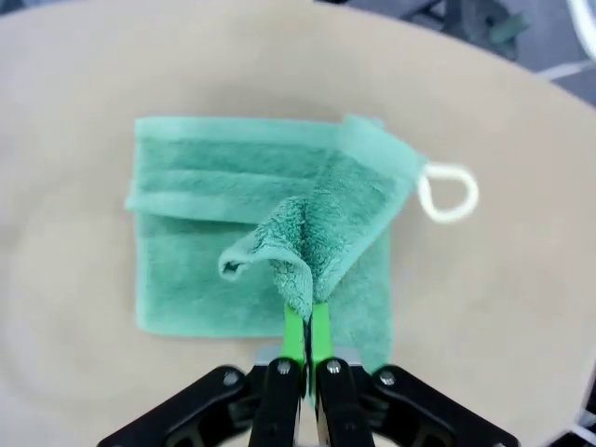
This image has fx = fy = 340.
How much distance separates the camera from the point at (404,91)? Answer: 27.8 centimetres
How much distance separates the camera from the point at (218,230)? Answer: 24.8 centimetres
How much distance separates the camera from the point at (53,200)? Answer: 22.2 centimetres
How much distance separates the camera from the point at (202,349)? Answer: 26.0 centimetres
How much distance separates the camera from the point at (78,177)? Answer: 22.5 centimetres
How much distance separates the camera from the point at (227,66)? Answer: 24.3 centimetres
